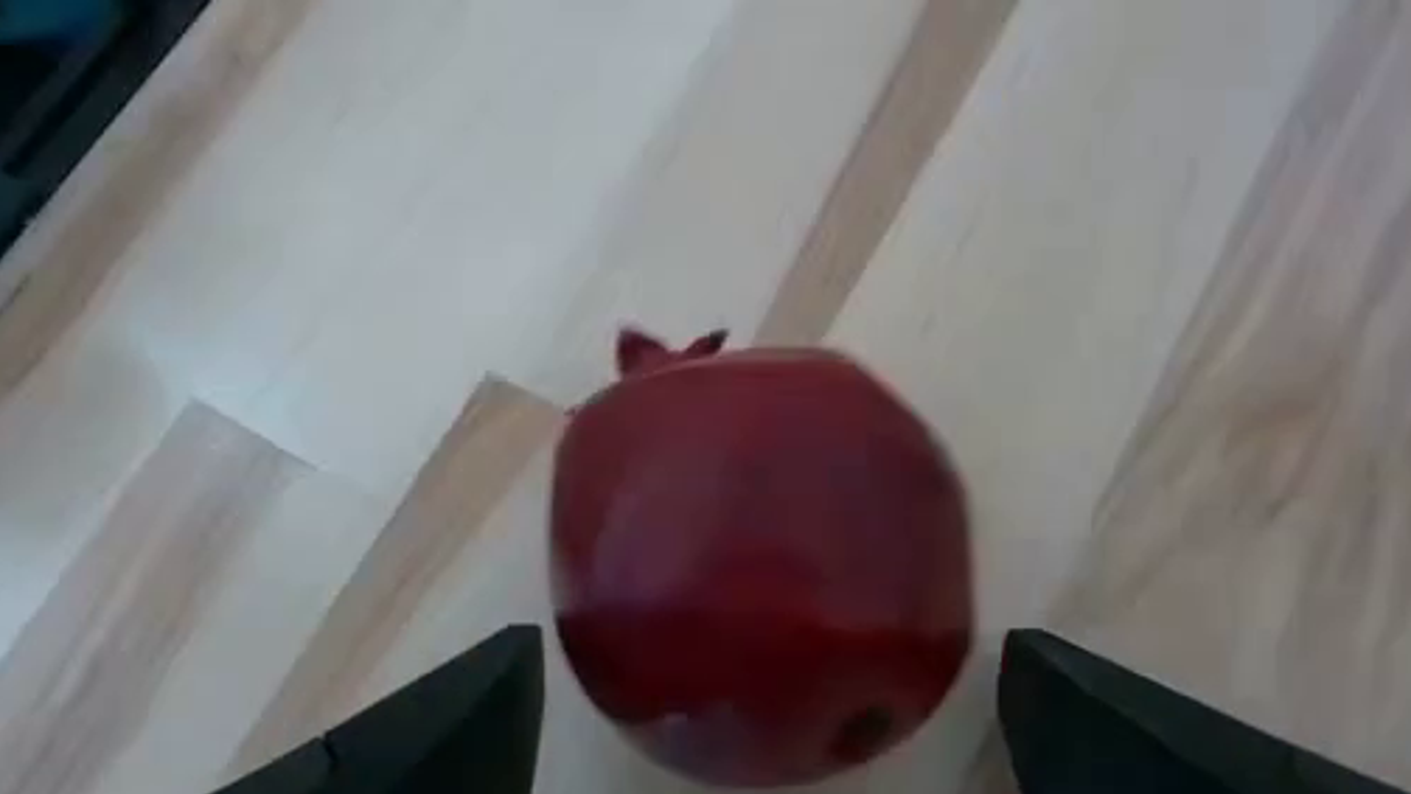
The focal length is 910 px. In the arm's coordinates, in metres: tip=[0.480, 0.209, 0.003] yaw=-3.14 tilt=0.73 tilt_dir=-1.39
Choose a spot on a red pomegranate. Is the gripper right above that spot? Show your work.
Red pomegranate: pixel (761, 562)
Spot straight below the gripper: (776, 663)
Offset right in the picture ≈ 0.000 m
Offset up in the picture ≈ 0.005 m
Picture right, in the arm's axes = (cos(yaw), sin(yaw)) = (cos(-3.14), sin(-3.14)) = (-1.000, -0.002)
Picture up, in the arm's axes = (-sin(yaw), cos(yaw)) = (0.002, -1.000)
Move = offset right · picture right + offset up · picture up = 0.000 · (-1.000, -0.002) + 0.005 · (0.002, -1.000) = (0.000, -0.005) m
Target = tip + move = (0.480, 0.209) + (0.000, -0.005) = (0.480, 0.204) m
Distance to move = √(0.000² + (-0.005)²) = 0.005 m
Lined up (within 0.02 m)? 0.005 < 0.02, so yes
